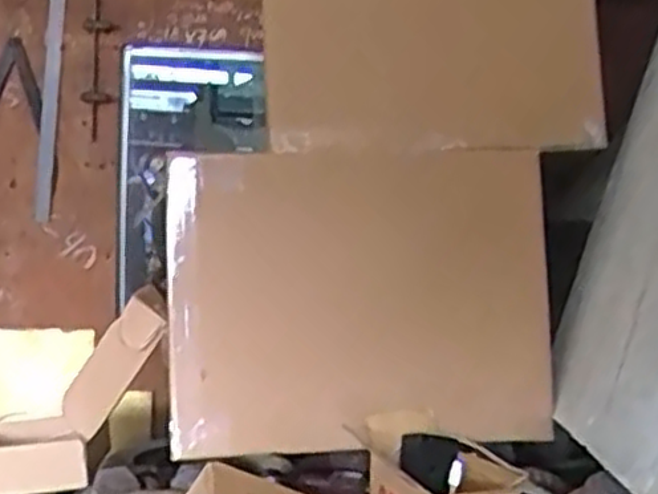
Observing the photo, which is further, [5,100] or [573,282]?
[5,100]

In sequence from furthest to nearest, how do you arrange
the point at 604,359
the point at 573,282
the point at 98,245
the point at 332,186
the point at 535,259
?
1. the point at 98,245
2. the point at 332,186
3. the point at 573,282
4. the point at 535,259
5. the point at 604,359

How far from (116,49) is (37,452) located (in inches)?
32.29

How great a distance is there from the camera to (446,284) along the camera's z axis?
1408mm

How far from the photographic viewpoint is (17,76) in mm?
1719

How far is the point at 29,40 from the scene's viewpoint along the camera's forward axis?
1.708 meters

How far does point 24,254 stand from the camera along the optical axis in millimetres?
1789

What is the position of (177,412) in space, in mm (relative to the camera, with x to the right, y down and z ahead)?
(-197, 214, 1159)

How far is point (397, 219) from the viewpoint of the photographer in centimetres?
148.5

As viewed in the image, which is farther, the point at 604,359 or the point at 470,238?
the point at 470,238

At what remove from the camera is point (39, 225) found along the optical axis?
69.98 inches

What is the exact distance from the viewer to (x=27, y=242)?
1786mm

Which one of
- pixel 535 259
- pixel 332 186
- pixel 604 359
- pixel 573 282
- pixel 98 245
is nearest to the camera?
pixel 604 359

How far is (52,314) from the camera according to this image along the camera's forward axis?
1799 mm

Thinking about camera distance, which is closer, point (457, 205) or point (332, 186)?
point (457, 205)

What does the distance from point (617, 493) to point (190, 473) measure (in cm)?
62.2

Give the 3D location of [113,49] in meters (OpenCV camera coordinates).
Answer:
(-0.422, -0.386, 1.729)

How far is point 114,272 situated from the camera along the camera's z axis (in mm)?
1810

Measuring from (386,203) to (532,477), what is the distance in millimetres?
550

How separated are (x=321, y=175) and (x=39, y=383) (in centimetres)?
76.9

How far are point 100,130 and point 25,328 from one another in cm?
42.5

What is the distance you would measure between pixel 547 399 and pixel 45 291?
1.044m

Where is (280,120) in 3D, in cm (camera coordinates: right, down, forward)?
(-6.7, -17.5, 122.5)
